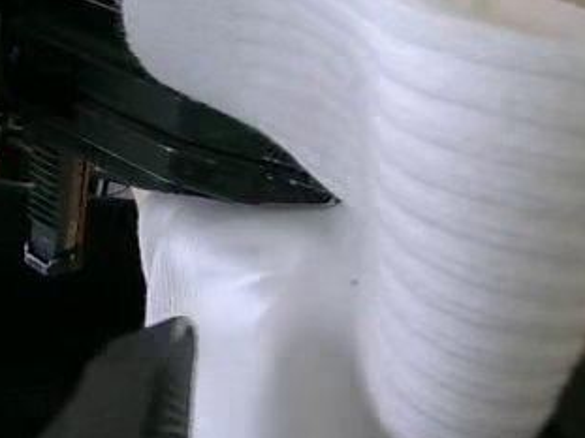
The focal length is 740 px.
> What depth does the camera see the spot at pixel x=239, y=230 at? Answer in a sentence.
It's about 0.125 meters away.
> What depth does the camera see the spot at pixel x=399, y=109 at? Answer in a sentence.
It's about 0.063 meters away.
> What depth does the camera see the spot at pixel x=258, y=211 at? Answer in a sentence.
It's about 0.130 meters away.
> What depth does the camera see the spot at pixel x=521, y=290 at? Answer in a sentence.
It's about 0.062 meters away.
